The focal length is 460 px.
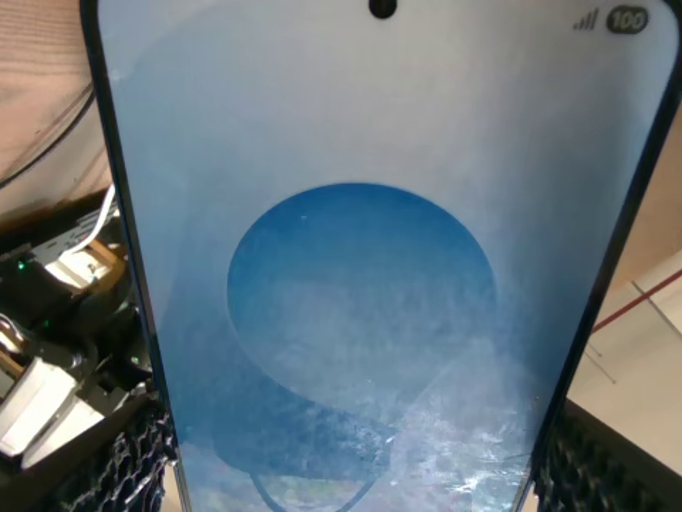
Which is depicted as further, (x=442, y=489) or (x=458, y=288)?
(x=442, y=489)

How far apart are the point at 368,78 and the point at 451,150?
1.5 centimetres

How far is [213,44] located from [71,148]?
19.03 inches

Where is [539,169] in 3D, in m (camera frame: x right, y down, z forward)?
(0.028, -0.012, 0.063)

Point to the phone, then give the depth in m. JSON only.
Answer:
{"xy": [382, 285], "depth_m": 0.073}

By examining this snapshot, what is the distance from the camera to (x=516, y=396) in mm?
80

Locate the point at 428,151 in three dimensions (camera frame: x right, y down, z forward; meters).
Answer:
(0.012, -0.015, 0.064)

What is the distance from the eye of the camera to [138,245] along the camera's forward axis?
76mm

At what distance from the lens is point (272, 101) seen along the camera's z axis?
0.064 m

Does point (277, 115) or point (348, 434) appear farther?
point (348, 434)

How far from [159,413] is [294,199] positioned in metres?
0.054

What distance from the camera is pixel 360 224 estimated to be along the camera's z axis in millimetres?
70

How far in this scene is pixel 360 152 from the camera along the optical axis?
0.214ft

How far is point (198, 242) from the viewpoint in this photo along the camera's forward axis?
0.074m

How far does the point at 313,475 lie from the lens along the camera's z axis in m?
0.093

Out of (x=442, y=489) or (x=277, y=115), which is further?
(x=442, y=489)

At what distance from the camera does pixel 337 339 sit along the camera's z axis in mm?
78

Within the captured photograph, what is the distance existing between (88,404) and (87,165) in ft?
0.888
